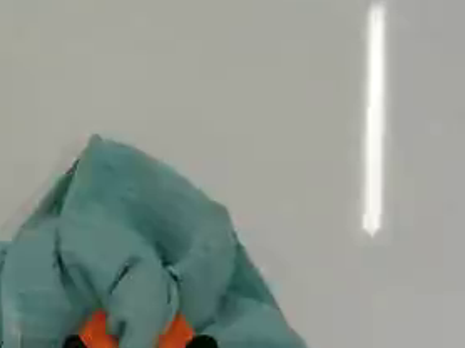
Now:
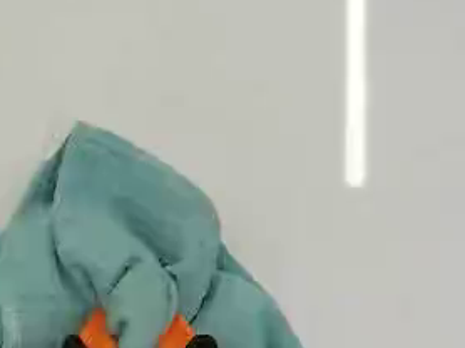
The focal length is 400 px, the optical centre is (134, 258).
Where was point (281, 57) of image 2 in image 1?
[379, 222]
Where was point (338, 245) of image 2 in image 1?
out of view
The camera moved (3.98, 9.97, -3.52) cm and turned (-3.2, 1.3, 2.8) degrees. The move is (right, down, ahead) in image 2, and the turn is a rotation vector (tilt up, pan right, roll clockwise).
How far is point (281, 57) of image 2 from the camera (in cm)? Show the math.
Match in image 1: (379, 222)
Lens distortion: small
Without the rotation = (379, 222) rotated by (3.2, -1.3, -2.8) degrees = (366, 188)
Disparity in y = 188 - 57 = 131 px
Pixels from centre = 188 - 258 = -70 px
Depth = (focal length * move down - pixels from centre * move ahead) / disparity = (400 * 9.97 - (-70) * (-3.52)) / 131 = (3988 - 246.4) / 131 = 3741.6 / 131 = 28.6 cm
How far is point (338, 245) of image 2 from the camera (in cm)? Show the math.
Match in image 1: out of view, so can't triangulate
Depth ≈ 24.5 cm
